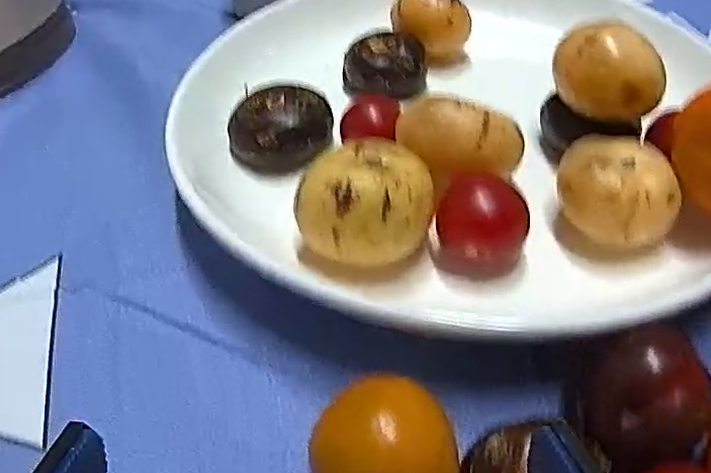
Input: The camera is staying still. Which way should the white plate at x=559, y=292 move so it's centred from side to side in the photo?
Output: left
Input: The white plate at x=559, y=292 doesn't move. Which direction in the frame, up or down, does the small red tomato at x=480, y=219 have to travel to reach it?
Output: down
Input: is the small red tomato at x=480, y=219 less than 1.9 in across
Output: yep
